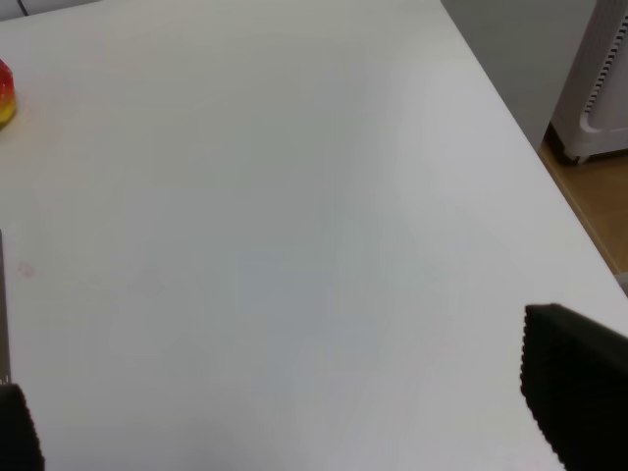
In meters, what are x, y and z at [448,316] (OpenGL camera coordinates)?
(0.092, -0.052, -0.399)

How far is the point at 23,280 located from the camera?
43.6 cm

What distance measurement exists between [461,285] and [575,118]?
42.89 inches

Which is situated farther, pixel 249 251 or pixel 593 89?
pixel 593 89

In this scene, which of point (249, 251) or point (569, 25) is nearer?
point (249, 251)

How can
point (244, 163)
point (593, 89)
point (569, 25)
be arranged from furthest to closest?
point (593, 89)
point (569, 25)
point (244, 163)

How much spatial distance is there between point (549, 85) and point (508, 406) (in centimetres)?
74.1

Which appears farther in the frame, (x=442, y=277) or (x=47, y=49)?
(x=47, y=49)

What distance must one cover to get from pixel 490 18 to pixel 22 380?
0.739 metres

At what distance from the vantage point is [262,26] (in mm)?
620

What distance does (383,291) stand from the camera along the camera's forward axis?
1.359ft

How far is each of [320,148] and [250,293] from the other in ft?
0.507

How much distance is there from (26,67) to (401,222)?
415mm

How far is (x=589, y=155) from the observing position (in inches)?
55.31

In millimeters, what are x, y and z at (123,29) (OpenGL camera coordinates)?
(-199, 221, -630)

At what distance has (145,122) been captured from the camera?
53.9 cm

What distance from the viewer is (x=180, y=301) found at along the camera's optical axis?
41.8cm

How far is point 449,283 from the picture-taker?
41.6cm

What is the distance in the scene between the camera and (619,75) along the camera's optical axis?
1200 millimetres

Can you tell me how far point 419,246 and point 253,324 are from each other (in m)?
0.135

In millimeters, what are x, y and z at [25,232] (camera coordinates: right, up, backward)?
(-223, 6, -464)

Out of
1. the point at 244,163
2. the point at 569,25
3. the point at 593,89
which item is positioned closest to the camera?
the point at 244,163

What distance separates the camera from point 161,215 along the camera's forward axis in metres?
0.469
